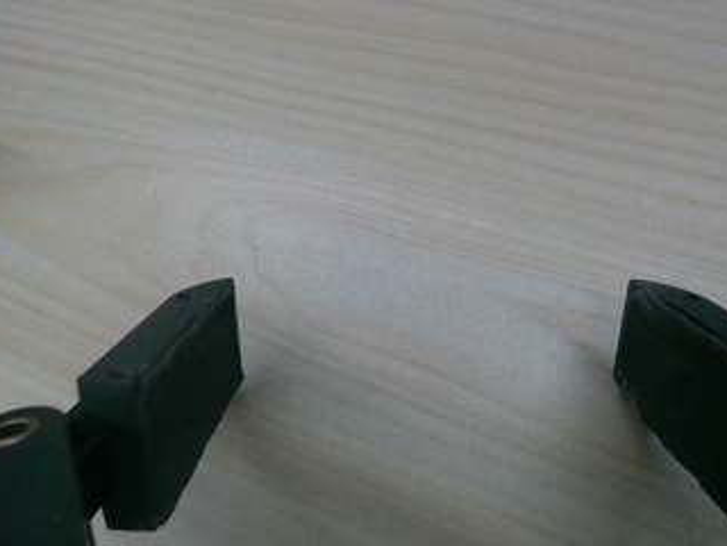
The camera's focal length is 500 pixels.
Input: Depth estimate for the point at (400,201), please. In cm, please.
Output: 12.6
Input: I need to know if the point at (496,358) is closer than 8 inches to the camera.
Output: yes
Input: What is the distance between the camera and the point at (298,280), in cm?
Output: 11.7
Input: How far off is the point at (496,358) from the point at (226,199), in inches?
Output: 3.1
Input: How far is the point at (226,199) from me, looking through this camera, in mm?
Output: 131
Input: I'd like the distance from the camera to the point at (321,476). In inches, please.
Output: 3.8
